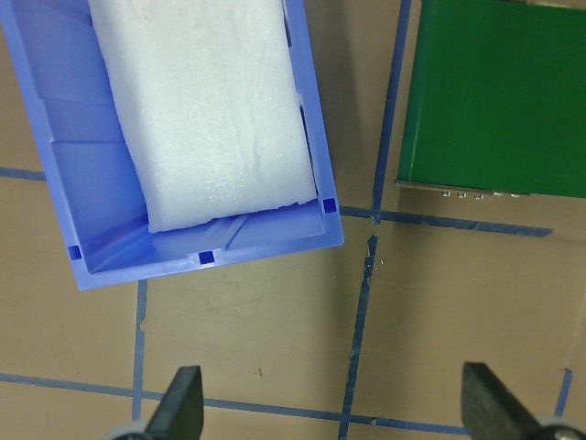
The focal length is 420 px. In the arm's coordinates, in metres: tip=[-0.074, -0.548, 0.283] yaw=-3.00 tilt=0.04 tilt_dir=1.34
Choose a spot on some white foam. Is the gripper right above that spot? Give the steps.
White foam: pixel (200, 72)
Spot straight below the gripper: (312, 235)
Error right in the picture ≈ -0.102 m
Error up in the picture ≈ 0.160 m
Picture right, in the arm's axes = (cos(yaw), sin(yaw)) = (cos(-3.00), sin(-3.00)) = (-0.990, -0.141)
Picture up, in the arm's axes = (-sin(yaw), cos(yaw)) = (0.141, -0.990)
Move = error right · picture right + error up · picture up = -0.102 · (-0.990, -0.141) + 0.160 · (0.141, -0.990) = (0.124, -0.144) m
Target = tip + move = (-0.074, -0.548) + (0.124, -0.144) = (0.050, -0.692) m
Length of the move = √(0.124² + (-0.144)²) = 0.190 m
Lined up (within 0.02 m)? 0.190 ≥ 0.02, so no
